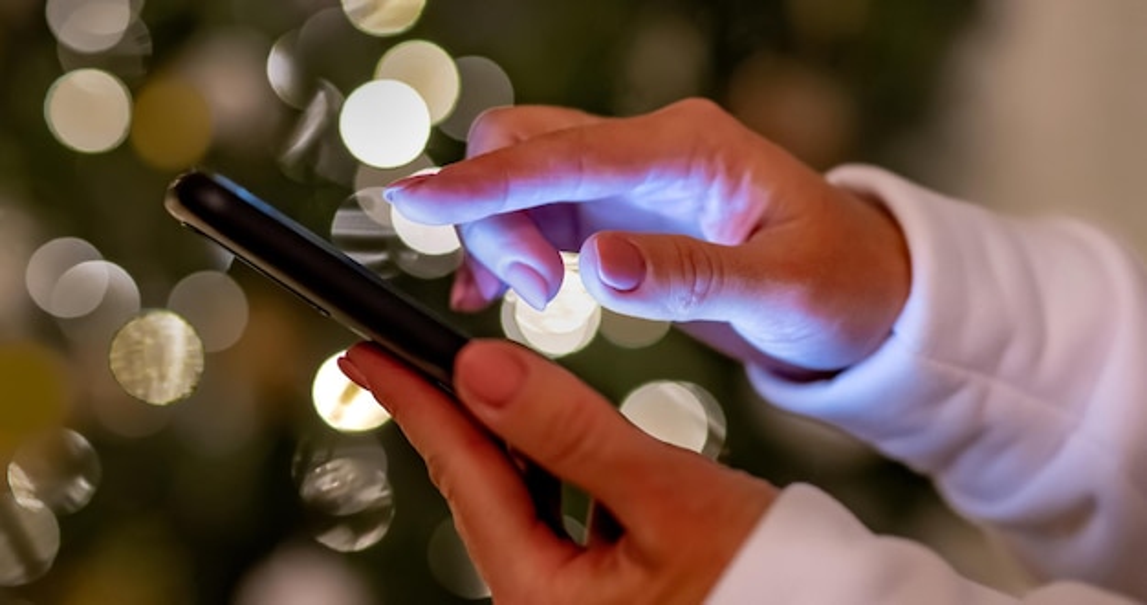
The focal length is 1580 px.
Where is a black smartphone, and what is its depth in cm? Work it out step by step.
Location: (317, 274)
Edge pixels: (174, 182), (453, 362)
Size in pixels = √((453 − 174)² + (362 − 182)²) = 332 px
Real size ≈ 9.5 cm
Distance = focal length × real size ÷ size in pixels = 1580 × 9.5 ÷ 332 = 45.2 cm
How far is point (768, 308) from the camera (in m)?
0.566
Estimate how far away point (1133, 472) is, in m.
0.615
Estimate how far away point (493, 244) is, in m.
0.563
